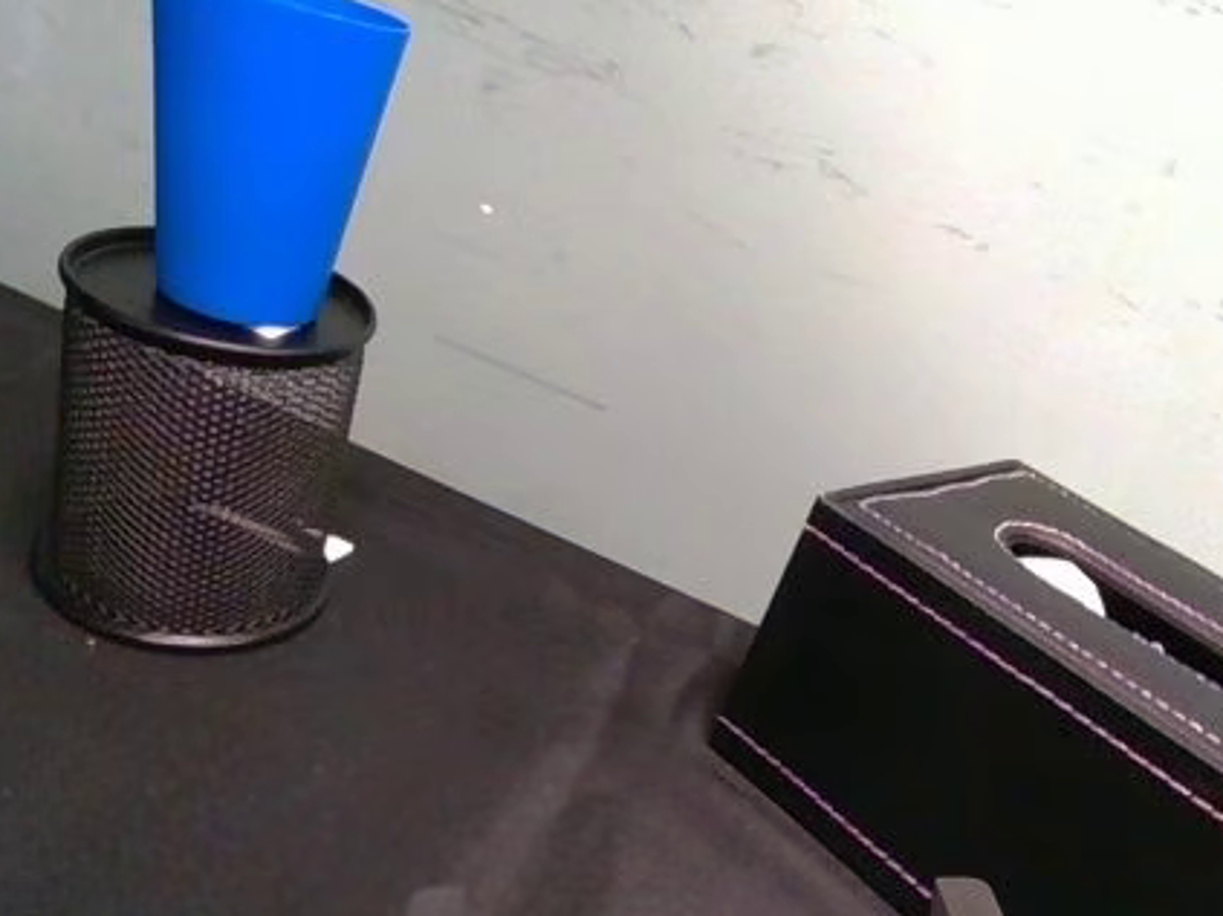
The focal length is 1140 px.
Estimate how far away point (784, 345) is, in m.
0.661
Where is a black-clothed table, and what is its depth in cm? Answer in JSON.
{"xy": [562, 781], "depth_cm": 33.2}
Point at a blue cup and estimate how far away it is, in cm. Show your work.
Position in the image: (267, 137)
Edge pixels: (153, 119), (361, 181)
Span in pixels = √((361 - 153)² + (181 - 119)²) = 217 px
Physical span ≈ 5.1 cm
Depth = focal length × physical span / span in pixels = 1140 × 5.1 / 217 = 26.8 cm
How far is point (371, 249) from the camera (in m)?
0.732
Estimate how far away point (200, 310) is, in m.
0.297
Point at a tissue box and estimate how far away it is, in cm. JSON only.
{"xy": [1140, 813], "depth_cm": 27.7}
